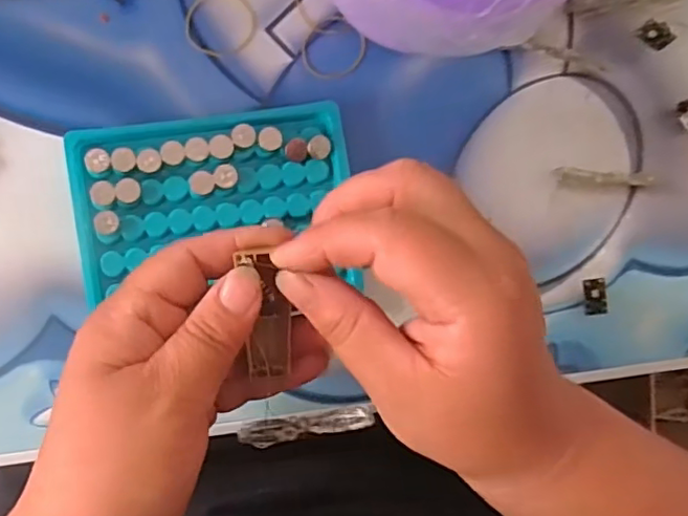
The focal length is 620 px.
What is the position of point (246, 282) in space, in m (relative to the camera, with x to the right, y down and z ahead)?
(-0.035, 0.009, 0.220)

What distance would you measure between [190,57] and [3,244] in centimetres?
12.9

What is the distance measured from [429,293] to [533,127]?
0.195m

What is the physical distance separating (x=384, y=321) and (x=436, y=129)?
0.494 feet

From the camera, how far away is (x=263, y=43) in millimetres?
319

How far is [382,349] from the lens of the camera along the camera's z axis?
0.213 m

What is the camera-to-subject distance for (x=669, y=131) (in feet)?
1.248

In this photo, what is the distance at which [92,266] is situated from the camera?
0.904 feet

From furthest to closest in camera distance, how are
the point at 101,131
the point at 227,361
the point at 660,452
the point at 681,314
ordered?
the point at 681,314, the point at 101,131, the point at 660,452, the point at 227,361

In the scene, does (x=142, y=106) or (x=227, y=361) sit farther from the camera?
(x=142, y=106)

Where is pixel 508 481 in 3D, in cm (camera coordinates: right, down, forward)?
(5.8, 8.2, 23.7)

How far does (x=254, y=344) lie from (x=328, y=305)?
0.039m

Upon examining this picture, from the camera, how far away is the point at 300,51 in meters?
0.324

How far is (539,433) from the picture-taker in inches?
8.83

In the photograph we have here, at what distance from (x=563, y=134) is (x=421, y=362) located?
0.666 feet

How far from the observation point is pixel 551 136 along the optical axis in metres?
0.366

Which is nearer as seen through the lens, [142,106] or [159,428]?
[159,428]

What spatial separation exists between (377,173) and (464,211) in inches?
1.23

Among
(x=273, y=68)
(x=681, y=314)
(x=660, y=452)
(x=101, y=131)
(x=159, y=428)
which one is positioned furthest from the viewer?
(x=681, y=314)

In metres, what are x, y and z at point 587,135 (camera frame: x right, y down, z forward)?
(0.125, -0.063, 0.371)

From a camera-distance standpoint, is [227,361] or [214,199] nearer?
[227,361]

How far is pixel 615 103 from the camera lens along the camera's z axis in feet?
1.230

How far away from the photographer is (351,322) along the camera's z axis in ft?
0.703
